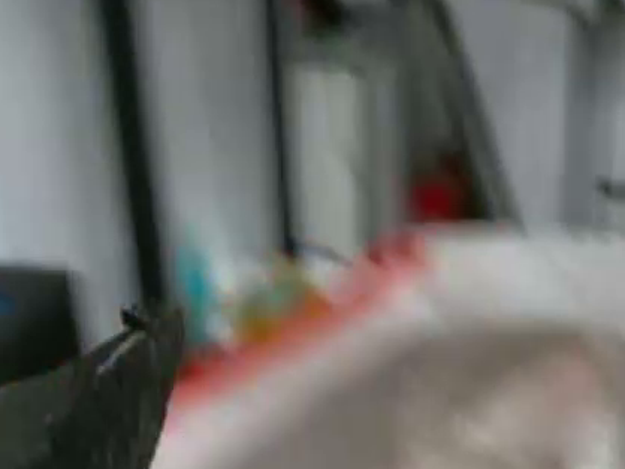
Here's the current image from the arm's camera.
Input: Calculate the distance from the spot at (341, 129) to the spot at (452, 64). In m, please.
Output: roughly 0.911 m
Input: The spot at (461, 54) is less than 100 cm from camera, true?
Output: no
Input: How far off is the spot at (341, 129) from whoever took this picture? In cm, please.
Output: I'd estimate 186.4 cm.
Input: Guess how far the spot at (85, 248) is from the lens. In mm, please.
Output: I'd say 995 mm.
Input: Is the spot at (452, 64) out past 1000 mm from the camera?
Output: yes
